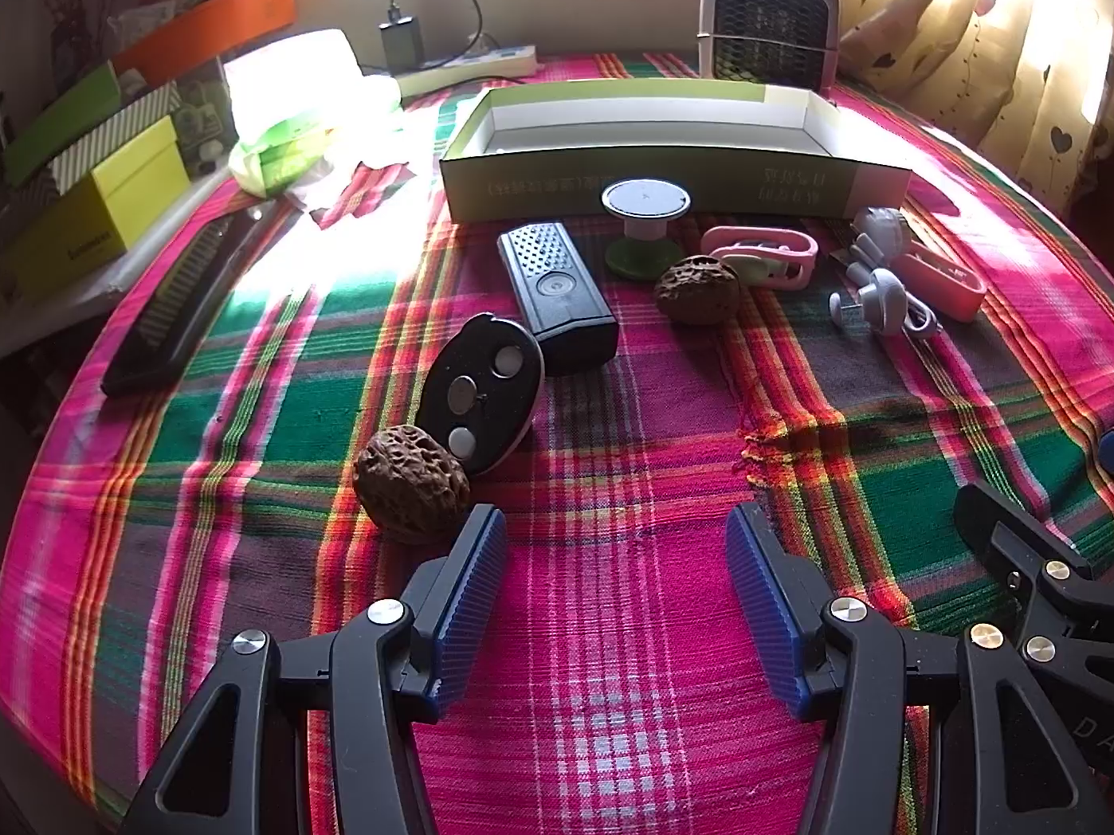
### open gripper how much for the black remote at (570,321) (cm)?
2.6 cm

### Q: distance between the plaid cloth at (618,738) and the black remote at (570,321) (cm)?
11.5 cm

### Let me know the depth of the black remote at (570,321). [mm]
147 mm

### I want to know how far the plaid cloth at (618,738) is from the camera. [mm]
89 mm

